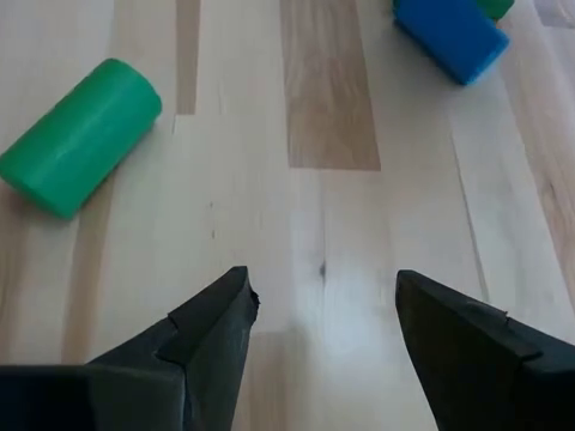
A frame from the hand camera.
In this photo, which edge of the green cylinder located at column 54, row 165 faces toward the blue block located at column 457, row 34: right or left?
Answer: right
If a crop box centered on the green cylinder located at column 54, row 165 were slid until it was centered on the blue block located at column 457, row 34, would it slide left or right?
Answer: right
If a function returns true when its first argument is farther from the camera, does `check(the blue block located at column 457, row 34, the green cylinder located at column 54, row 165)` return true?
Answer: yes
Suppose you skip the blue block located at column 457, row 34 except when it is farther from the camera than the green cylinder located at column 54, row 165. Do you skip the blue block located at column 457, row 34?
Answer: no
